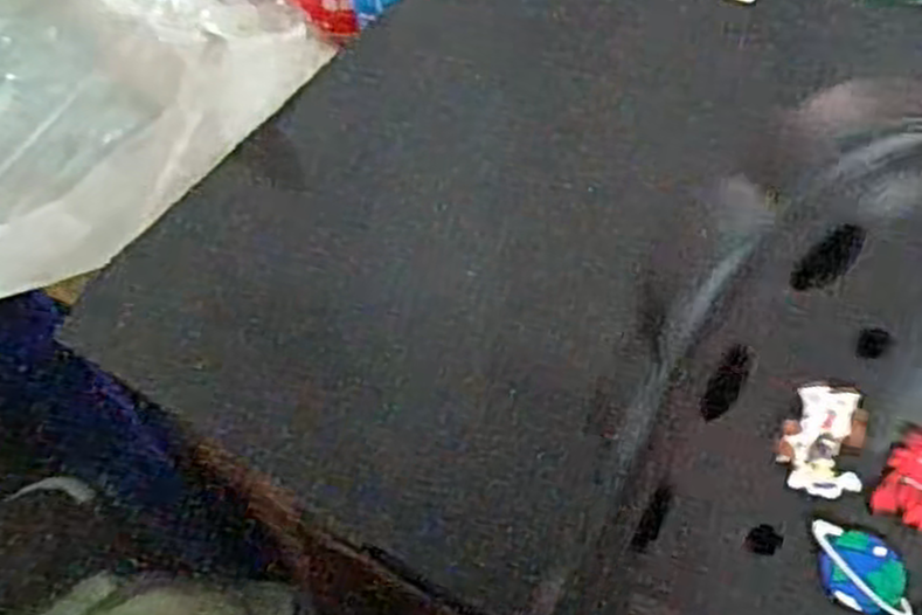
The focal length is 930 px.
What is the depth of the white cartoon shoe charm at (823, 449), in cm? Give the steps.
Edge pixels: (822, 384), (823, 499)
True size ≈ 2.8 cm
Apparent size = √((823 - 822)² + (499 - 384)²) = 115 px
Distance = focal length · true size / apparent size = 930 · 2.8 / 115 = 22.6 cm
